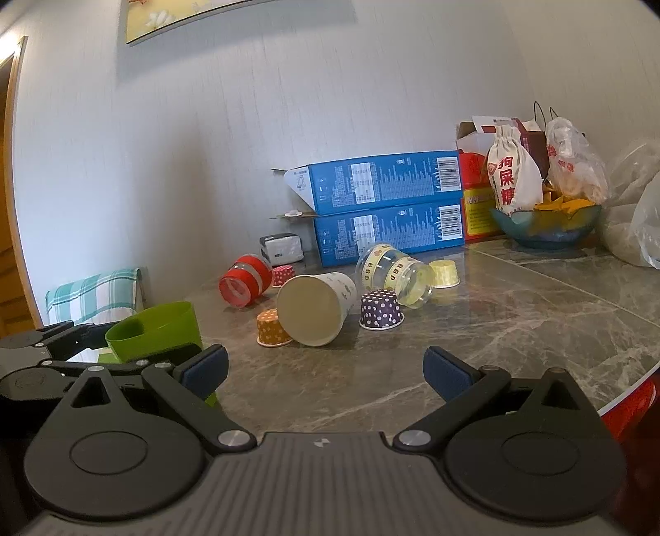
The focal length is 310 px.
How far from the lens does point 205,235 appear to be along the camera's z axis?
0.83m

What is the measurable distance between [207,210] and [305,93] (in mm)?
433

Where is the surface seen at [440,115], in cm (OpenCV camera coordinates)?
(33.7, -47.9, 78.7)

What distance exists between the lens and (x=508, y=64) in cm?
74.1

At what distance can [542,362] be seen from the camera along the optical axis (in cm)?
18.9

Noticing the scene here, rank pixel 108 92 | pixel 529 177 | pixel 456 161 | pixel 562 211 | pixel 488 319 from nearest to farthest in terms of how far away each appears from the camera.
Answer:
pixel 488 319
pixel 562 211
pixel 529 177
pixel 456 161
pixel 108 92

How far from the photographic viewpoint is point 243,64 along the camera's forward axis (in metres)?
0.71

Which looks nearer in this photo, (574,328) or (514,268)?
(574,328)

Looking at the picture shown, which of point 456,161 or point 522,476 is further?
point 456,161

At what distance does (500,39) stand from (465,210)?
0.78 metres

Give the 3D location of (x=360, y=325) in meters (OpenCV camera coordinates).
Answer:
(0.035, 0.053, 0.323)

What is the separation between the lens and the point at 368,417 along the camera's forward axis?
0.18 metres

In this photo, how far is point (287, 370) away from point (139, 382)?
0.628ft

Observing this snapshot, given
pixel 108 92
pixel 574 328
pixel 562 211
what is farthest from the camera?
pixel 108 92

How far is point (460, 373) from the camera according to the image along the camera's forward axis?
0.311 ft

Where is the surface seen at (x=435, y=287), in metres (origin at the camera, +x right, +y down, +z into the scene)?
(0.144, 0.017, 0.392)

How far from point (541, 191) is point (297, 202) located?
61.1 cm

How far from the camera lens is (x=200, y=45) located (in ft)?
2.23

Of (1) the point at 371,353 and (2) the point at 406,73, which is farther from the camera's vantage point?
(2) the point at 406,73

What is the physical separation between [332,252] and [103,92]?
3.103 ft

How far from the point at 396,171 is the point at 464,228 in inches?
7.70

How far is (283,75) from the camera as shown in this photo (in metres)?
0.73

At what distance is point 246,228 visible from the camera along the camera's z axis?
32.87 inches
